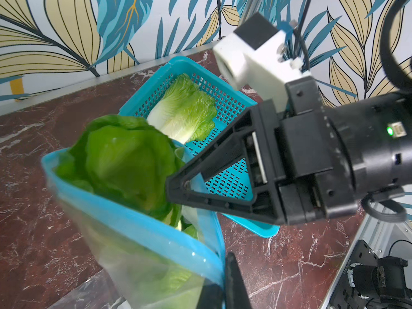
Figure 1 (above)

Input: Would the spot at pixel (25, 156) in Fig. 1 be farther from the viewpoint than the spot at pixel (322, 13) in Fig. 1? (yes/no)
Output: no
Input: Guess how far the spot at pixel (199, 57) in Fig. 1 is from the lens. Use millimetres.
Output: 614
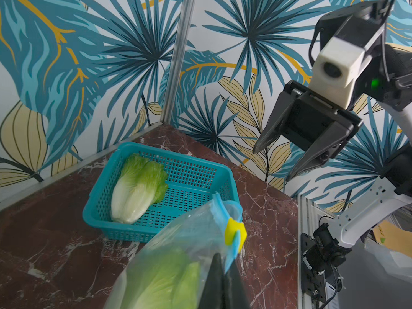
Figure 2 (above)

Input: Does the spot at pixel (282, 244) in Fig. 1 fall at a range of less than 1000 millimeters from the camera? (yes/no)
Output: yes
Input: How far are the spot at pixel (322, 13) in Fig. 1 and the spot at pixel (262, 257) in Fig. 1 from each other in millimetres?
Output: 638
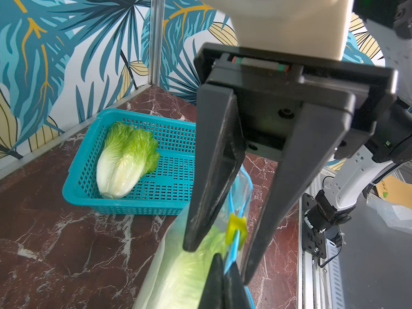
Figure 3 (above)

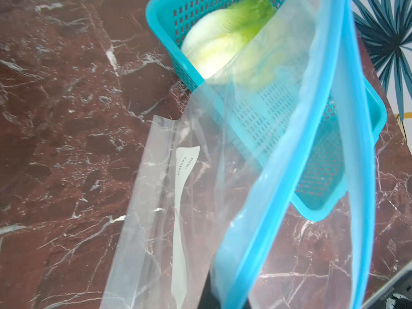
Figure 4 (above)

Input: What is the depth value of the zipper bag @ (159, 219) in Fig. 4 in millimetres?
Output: 295
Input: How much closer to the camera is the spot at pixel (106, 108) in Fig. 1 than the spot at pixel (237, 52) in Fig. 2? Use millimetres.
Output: 243
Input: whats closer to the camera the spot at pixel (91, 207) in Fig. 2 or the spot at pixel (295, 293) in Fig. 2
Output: spot at pixel (91, 207) in Fig. 2
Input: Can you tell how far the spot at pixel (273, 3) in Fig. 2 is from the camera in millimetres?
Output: 598
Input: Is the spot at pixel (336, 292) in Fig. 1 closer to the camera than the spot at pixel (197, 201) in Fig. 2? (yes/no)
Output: yes
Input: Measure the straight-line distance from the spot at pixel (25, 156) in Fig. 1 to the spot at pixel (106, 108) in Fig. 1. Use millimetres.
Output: 169
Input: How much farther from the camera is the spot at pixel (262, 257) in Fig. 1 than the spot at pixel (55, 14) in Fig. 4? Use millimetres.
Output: 90
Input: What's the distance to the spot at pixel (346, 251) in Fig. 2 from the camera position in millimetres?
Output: 463
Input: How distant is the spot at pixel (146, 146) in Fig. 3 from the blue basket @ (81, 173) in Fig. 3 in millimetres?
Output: 152
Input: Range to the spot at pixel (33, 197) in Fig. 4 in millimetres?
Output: 270
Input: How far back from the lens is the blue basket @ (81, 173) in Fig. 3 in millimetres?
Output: 395
